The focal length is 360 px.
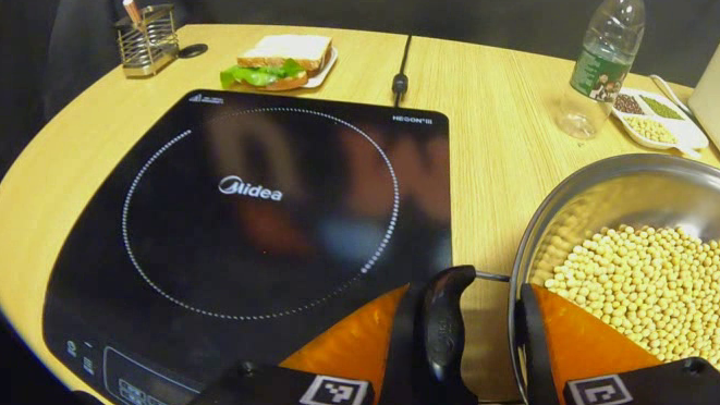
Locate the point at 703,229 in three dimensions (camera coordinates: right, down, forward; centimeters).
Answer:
(27.3, 4.5, 18.4)

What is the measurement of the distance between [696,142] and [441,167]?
0.376m

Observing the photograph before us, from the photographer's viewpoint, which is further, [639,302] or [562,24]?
[562,24]

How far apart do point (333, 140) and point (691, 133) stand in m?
0.468

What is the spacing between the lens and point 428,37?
59.7 cm

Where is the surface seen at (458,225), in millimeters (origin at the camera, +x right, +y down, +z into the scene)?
(70, 20, 246)

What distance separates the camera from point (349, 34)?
554 millimetres

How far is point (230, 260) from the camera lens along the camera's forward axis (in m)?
0.194

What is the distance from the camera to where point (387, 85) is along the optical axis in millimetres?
416

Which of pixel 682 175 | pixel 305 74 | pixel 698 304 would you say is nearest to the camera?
pixel 698 304

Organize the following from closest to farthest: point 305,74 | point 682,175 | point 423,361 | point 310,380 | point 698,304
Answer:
point 310,380 → point 423,361 → point 698,304 → point 682,175 → point 305,74

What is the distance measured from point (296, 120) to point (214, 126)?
0.249ft

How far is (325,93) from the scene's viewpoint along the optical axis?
0.403 m

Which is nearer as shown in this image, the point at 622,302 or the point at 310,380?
the point at 310,380

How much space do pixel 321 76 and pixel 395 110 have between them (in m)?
0.157

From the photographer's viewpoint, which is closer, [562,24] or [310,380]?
[310,380]

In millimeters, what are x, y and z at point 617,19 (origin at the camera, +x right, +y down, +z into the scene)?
(242, -199, 224)

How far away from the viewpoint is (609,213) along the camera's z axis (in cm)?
20.0

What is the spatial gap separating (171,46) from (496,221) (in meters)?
0.559

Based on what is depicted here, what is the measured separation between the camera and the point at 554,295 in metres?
0.119

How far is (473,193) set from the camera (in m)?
0.269

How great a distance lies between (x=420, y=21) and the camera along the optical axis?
1.887 ft
